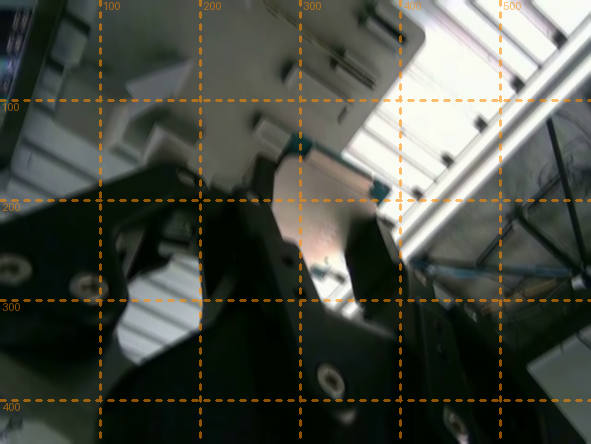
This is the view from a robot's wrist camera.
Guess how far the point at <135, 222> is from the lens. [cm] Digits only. 8
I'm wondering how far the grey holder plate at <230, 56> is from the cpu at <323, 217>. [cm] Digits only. 20
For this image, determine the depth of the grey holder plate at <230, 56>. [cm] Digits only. 28
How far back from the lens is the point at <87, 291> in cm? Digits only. 6
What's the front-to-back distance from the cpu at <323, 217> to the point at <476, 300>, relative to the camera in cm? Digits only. 129
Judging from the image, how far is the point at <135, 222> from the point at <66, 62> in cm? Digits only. 29
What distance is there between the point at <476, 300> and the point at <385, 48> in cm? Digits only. 140
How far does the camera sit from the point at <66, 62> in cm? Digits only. 29
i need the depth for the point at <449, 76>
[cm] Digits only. 29
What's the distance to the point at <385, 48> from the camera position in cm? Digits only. 28
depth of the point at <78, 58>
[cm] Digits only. 29
